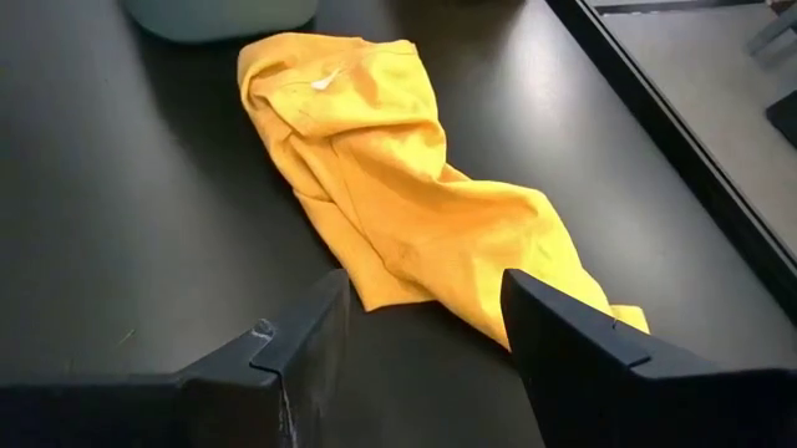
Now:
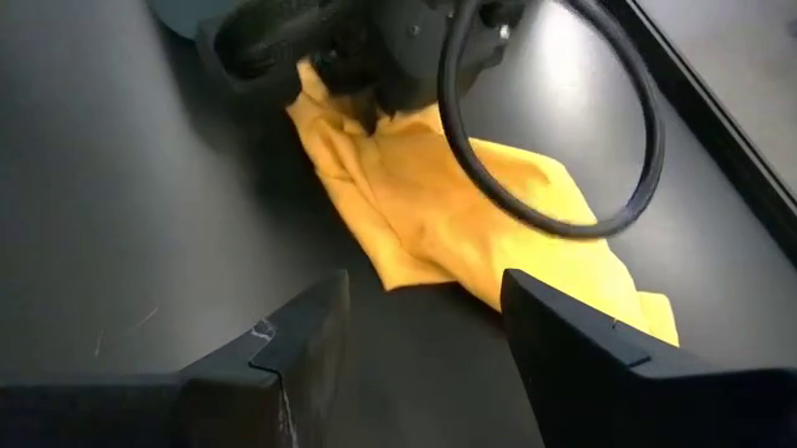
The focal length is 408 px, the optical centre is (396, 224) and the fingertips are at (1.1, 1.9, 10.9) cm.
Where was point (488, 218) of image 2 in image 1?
[471, 239]
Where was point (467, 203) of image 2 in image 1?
[450, 223]
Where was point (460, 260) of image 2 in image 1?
[442, 280]
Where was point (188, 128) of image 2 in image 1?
[165, 142]
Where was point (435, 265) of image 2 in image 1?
[416, 285]
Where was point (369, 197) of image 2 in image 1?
[348, 215]
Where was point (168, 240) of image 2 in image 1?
[145, 258]
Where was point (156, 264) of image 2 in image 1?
[133, 281]
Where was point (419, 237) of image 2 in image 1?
[400, 256]
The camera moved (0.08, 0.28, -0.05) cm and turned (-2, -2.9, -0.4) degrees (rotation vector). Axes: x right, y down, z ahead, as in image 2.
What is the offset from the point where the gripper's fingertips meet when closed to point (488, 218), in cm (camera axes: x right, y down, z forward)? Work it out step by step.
Match in image 1: (471, 239)
Lens distortion: small
With the camera's turn undone = (471, 239) rotated by (2, 2.9, 0.4) degrees = (492, 225)
Parallax in y = 225 - 218 = 7 px, too small to triangulate
Estimated depth ~ 25.6 cm
Right of the camera = (x - centre x) * depth / focal length = (488 - 396) * 25.6 / 408 = 5.8 cm
Down from the camera = (y - centre y) * depth / focal length = (218 - 224) * 25.6 / 408 = -0.4 cm
Offset = (right, down, depth) - fingertips = (5.8, -0.4, 25.6) - (1.1, 1.9, 10.9) = (4.7, -2.3, 14.7) cm
Would closing now pinch that exact spot? no
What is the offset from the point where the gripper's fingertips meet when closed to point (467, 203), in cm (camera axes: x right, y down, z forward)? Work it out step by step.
Match in image 1: (450, 223)
Lens distortion: small
With the camera's turn undone = (450, 223) rotated by (2, 2.9, 0.4) degrees = (471, 209)
Parallax in y = 209 - 203 = 6 px, too small to triangulate
Estimated depth ~ 25.8 cm
Right of the camera = (x - centre x) * depth / focal length = (467 - 396) * 25.8 / 408 = 4.5 cm
Down from the camera = (y - centre y) * depth / focal length = (203 - 224) * 25.8 / 408 = -1.3 cm
Offset = (right, down, depth) - fingertips = (4.5, -1.3, 25.8) - (1.1, 1.9, 10.9) = (3.4, -3.2, 14.9) cm
Would closing now pinch that exact spot? no
